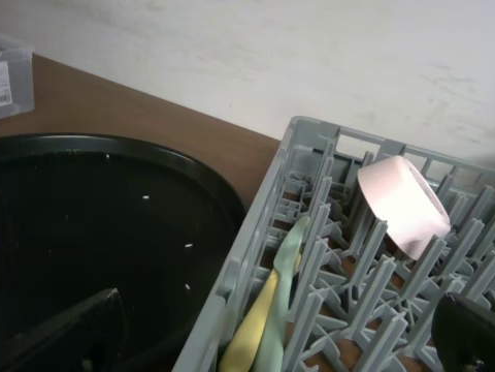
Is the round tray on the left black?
Yes, the round tray is black.
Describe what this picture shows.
A grey plastic dish rack holding a few pieces of tableware sits next to a large round black tray on a brown surface against a pale wall.
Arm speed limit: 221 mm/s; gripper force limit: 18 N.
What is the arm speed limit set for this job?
221 mm/s
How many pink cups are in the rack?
There is one pink cup in the rack.
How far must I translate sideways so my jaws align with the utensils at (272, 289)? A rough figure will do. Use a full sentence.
With respect to the gripper tips, the lateral displacement of the utensils at (272, 289) is 7 mm to the left.
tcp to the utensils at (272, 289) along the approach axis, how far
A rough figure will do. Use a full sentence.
For the fingertips to be even with the utensils at (272, 289), the arm must advance 148 mm.
